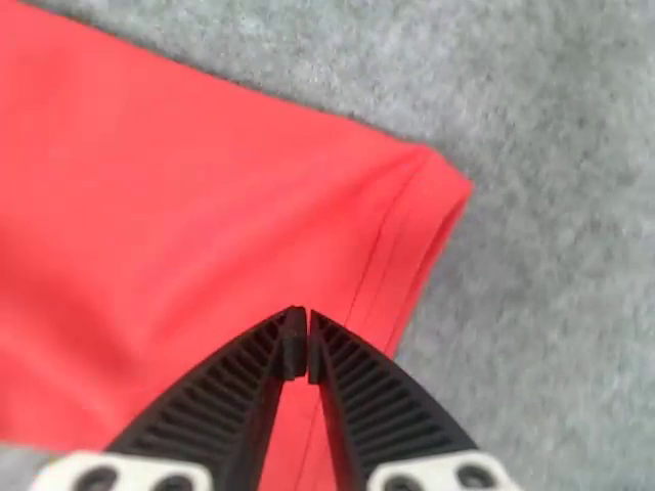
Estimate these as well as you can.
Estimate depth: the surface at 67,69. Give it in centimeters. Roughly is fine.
approximately 14 cm

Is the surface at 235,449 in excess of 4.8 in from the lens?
no

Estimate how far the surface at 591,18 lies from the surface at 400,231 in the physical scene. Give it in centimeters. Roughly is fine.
approximately 10 cm

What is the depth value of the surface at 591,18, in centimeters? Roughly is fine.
approximately 16 cm

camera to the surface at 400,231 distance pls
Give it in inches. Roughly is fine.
approximately 7 in

